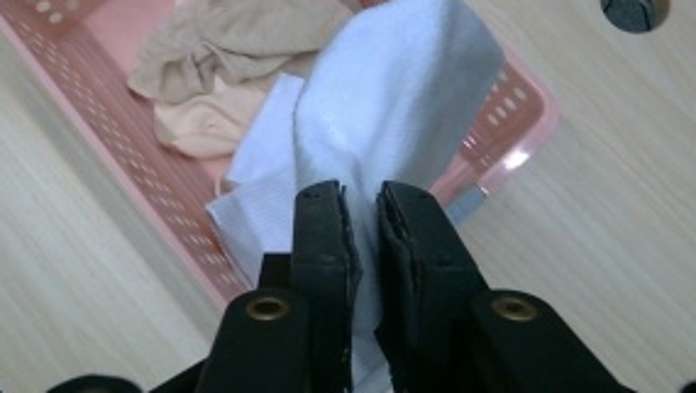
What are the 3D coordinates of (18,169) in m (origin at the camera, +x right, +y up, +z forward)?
(-0.236, 0.019, 0.363)

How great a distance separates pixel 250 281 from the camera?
0.331m

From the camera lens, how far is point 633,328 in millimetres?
360

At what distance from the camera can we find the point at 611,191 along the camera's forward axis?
373mm

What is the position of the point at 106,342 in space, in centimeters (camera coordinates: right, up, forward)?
(-16.3, -9.9, 34.9)

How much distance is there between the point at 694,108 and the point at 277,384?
0.417m

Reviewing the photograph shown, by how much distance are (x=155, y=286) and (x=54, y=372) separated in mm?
88

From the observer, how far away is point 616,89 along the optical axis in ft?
1.255

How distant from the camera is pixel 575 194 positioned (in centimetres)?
37.2

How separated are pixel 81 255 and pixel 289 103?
0.583 ft

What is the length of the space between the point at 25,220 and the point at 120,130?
98 mm

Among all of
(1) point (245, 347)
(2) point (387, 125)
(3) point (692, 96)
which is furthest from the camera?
(3) point (692, 96)

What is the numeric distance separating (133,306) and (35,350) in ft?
0.239

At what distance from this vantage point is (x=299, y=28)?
1.155 feet

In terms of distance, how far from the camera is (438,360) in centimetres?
7.7

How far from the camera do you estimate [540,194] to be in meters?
0.371

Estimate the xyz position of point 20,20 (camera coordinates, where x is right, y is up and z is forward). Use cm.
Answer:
(-20.9, 11.3, 32.4)

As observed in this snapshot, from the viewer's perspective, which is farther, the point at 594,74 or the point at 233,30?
the point at 594,74

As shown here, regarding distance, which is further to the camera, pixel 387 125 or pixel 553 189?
pixel 553 189

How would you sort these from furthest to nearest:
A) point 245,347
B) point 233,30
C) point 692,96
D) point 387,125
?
point 692,96, point 233,30, point 387,125, point 245,347

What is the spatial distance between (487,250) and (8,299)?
330 millimetres

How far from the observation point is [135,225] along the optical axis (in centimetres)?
36.0
